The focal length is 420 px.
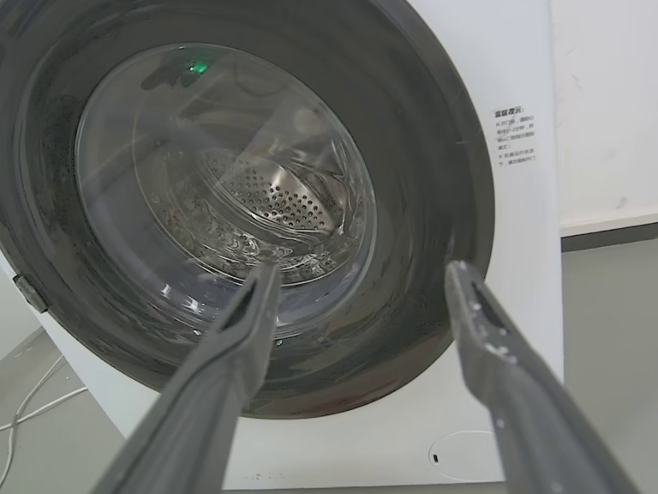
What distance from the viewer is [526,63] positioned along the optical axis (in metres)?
0.31

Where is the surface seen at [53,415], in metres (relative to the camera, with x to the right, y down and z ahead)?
(-0.685, 0.419, 1.073)

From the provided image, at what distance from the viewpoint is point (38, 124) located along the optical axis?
0.39 m

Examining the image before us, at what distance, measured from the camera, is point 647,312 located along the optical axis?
763mm

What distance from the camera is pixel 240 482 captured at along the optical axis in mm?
678

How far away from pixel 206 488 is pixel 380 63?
0.29 m

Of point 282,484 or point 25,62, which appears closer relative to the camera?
point 25,62

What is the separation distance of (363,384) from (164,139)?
330 millimetres

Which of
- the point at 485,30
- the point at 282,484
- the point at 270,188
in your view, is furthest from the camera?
the point at 282,484

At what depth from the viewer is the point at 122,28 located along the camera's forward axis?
0.34 meters

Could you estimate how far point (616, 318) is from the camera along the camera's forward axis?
0.78m

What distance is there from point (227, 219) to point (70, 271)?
17.3cm

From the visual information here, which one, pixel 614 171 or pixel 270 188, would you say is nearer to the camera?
pixel 270 188

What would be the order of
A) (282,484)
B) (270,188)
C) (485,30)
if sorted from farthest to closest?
(282,484) → (270,188) → (485,30)

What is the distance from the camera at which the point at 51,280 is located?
18.49 inches

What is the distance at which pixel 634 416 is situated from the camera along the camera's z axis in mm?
598

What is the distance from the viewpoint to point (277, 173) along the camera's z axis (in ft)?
1.48

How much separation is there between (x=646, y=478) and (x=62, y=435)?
114.4cm

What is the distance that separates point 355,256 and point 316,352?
11.9 centimetres

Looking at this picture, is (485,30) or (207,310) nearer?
(485,30)

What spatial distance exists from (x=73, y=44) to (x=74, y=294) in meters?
0.26

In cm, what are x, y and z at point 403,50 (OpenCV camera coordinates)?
(5.1, -13.4, 28.7)

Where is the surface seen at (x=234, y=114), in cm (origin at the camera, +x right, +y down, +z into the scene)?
(-9.1, -12.7, 41.5)
